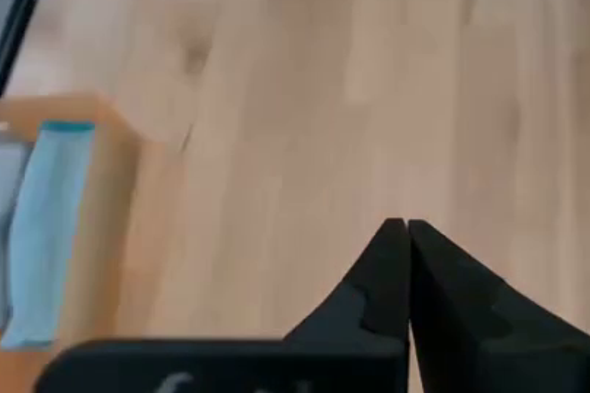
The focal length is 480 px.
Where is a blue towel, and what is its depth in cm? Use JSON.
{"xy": [46, 221], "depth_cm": 40.2}
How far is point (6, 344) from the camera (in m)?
0.361
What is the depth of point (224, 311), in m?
0.385
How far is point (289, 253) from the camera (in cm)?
39.3
